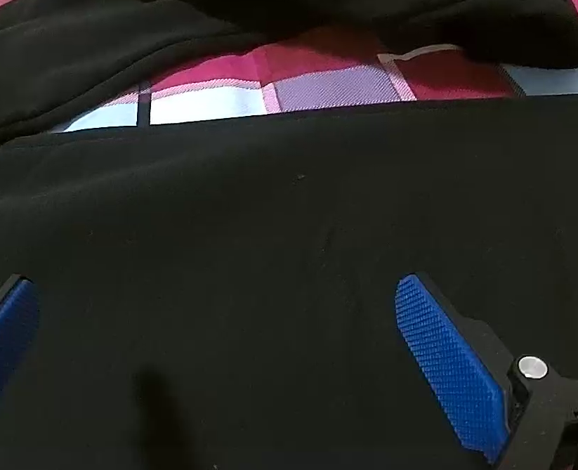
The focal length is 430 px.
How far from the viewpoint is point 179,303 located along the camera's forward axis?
0.152 m

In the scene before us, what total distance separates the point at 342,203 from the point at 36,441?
0.147 meters

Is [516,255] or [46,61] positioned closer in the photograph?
[516,255]

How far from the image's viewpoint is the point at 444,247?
0.522ft

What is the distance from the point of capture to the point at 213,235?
163 millimetres

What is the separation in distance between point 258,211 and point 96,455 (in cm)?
11.0

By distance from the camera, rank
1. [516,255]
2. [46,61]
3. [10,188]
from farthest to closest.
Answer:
[46,61]
[10,188]
[516,255]

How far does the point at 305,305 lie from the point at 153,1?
8.83 inches

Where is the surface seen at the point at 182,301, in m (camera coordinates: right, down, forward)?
(-0.038, 0.025, 0.152)

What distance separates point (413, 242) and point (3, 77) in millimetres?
234

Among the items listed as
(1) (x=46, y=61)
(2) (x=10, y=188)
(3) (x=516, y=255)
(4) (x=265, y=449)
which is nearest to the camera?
(4) (x=265, y=449)

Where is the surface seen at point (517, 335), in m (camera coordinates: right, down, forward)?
(0.084, 0.040, 0.141)

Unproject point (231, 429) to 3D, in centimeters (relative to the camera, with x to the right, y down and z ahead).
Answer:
(-1.6, 6.4, 13.1)

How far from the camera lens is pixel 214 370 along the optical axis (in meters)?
0.140

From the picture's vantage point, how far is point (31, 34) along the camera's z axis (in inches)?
8.78

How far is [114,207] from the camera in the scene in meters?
0.167

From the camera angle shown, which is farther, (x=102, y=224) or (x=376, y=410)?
(x=102, y=224)

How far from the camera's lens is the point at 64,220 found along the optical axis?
0.164 metres

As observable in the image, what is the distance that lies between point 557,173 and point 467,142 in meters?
0.047

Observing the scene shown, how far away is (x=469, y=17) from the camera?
17.6 centimetres

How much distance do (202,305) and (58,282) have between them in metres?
0.060

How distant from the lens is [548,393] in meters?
0.070

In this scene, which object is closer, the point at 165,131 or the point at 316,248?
the point at 316,248
